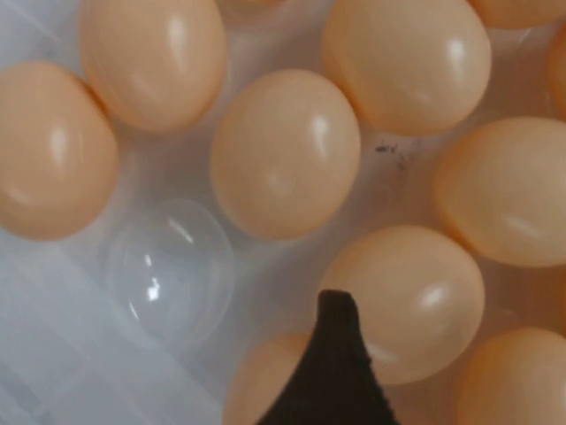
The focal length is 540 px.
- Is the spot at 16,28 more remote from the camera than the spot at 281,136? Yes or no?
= Yes.
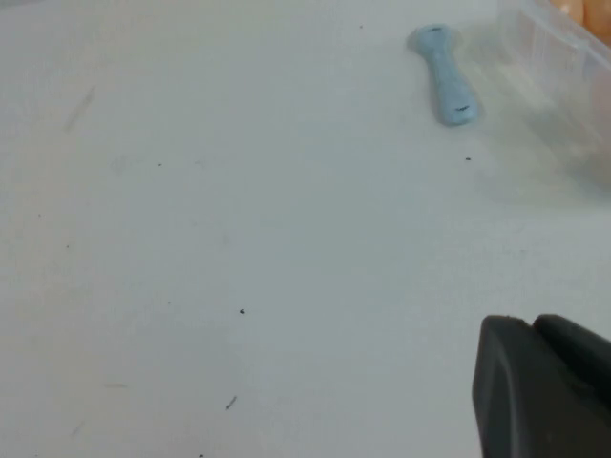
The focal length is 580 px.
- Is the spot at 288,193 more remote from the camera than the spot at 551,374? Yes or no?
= Yes.
